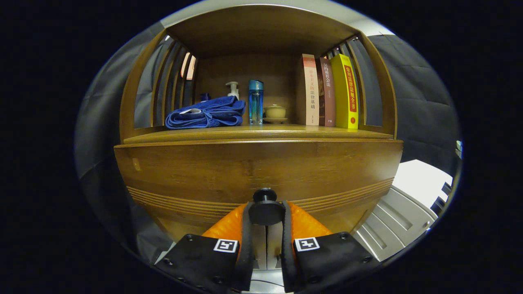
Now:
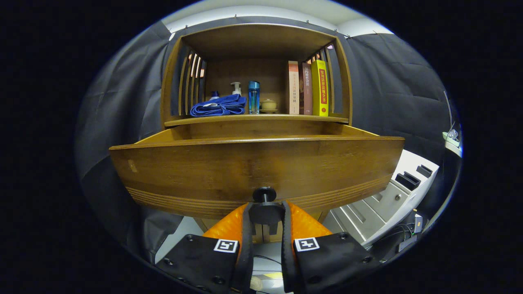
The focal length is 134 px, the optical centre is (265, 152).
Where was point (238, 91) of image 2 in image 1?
[235, 93]
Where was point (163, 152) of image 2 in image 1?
moved
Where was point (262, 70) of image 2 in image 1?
[266, 67]
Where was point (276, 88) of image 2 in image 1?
[285, 90]
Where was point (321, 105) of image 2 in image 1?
[350, 114]
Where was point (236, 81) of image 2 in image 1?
[233, 81]
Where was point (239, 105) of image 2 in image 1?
[233, 112]
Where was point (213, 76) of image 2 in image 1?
[205, 75]
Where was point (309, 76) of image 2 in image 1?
[329, 75]
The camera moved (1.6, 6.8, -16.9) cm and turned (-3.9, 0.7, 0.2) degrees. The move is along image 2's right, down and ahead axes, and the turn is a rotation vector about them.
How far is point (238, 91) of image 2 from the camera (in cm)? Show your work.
In image 1: (235, 93)
Lens distortion: too large to triangulate
Depth by eye ~ 62.9 cm
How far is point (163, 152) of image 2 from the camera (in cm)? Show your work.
In image 1: it moved, so can't triangulate
Depth by eye ~ 13.5 cm
